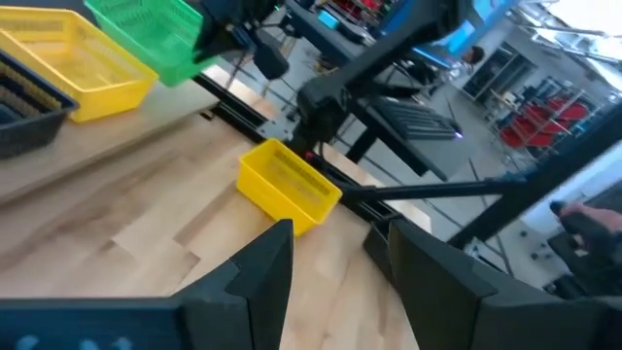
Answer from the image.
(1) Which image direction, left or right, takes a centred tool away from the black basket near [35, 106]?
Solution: right
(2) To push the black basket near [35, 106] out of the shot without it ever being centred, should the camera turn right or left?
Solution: right
